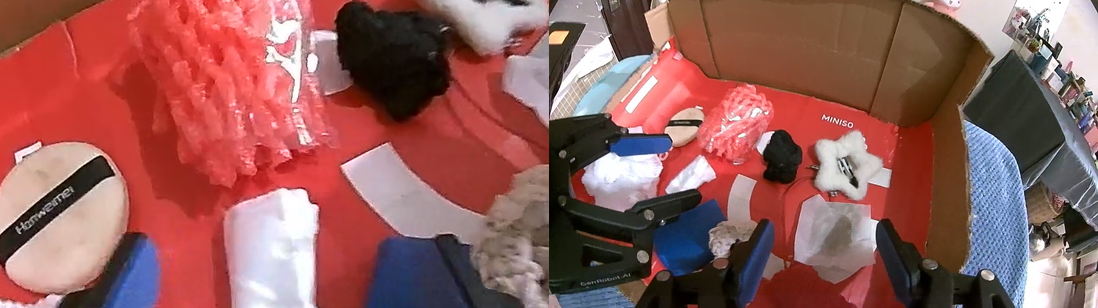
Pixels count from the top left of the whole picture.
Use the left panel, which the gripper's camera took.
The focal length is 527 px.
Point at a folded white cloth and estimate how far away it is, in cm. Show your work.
Location: (275, 291)
Edges: (230, 283), (315, 273)
Apparent span = √((315 - 230)² + (283 - 273)²) = 86 px
Physical span ≈ 2.4 cm
Depth = focal length × physical span / apparent span = 527 × 2.4 / 86 = 14.7 cm
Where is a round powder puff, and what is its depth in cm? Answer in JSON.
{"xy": [57, 219], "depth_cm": 16.0}
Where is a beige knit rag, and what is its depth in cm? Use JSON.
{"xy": [547, 257], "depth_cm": 13.6}
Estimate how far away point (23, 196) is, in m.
0.165
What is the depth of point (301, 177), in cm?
17.3
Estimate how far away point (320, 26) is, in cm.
20.8
